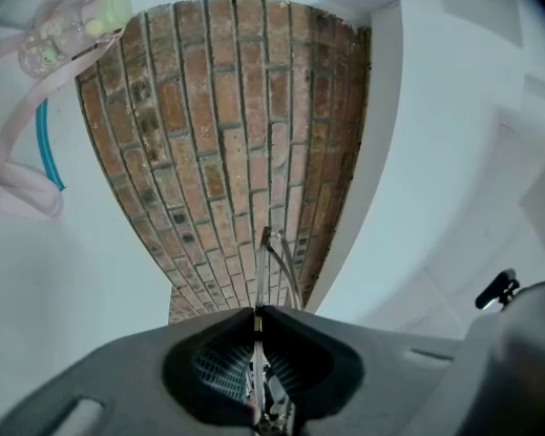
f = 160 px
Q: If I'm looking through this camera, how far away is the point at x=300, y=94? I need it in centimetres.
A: approx. 33.8 cm
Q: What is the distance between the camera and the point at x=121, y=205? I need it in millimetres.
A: approx. 320 mm
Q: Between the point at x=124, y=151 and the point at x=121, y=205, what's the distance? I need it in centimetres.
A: approx. 14.7 cm
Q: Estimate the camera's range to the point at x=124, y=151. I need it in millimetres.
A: approx. 265 mm
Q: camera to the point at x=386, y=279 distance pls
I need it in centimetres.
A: approx. 86.3 cm
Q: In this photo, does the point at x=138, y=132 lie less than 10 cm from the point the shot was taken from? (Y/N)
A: N
